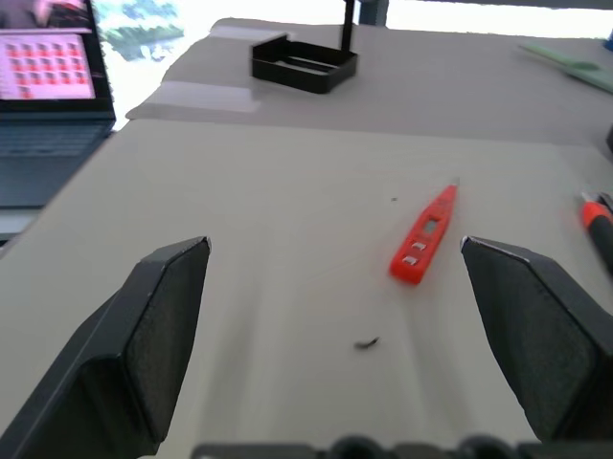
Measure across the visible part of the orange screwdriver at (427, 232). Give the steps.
Actual size: about 1.6 cm
Edges: (413, 224), (441, 240)
Apparent size = sqrt((441 - 413)^2 + (240 - 224)^2) = 32 px
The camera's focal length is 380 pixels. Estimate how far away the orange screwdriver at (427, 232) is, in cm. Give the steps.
Depth = focal length * actual size / apparent size = 380 * 1.6 / 32 = 19.0 cm
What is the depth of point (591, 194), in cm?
24.3
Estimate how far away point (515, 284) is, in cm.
7.9
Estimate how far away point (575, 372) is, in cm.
6.2
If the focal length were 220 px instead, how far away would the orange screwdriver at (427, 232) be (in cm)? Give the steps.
Depth = focal length * actual size / apparent size = 220 * 1.6 / 32 = 11.0 cm
